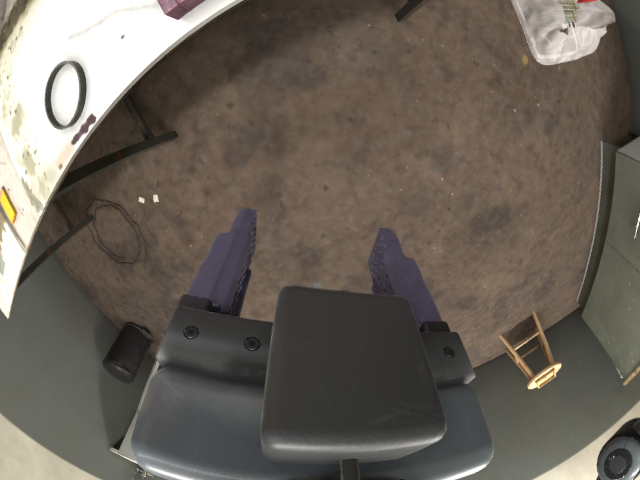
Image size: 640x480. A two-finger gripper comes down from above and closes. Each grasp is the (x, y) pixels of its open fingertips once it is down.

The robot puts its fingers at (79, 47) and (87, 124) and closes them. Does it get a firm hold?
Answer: No

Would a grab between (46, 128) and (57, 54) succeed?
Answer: No

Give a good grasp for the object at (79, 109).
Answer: [[66, 134], [69, 54]]

